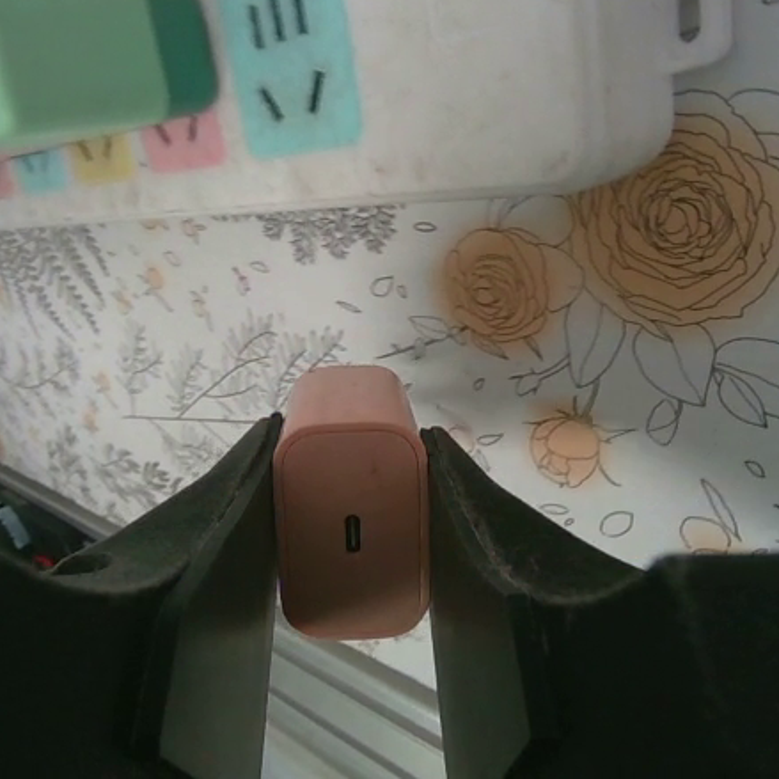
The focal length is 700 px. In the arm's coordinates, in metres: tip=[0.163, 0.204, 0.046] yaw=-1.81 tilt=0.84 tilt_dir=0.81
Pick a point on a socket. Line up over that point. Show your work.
Socket: at (501, 68)
Spot straight below the gripper: (455, 380)
Offset right in the image ~ 0.026 m
Offset up in the image ~ 0.076 m
Image right, in the arm's axes = (cos(yaw), sin(yaw)) = (cos(-1.81), sin(-1.81)) = (-0.237, -0.972)
Image up, in the arm's axes = (-sin(yaw), cos(yaw)) = (0.972, -0.237)
Move = offset right * image right + offset up * image up = 0.026 * (-0.237, -0.972) + 0.076 * (0.972, -0.237) = (0.068, -0.043) m
Goal = tip + move = (0.163, 0.204) + (0.068, -0.043) = (0.231, 0.161) m
Length of the move = sqrt(0.068**2 + (-0.043)**2) = 0.080 m
Already lined up (within 0.02 m)? 0.080 >= 0.02, so no
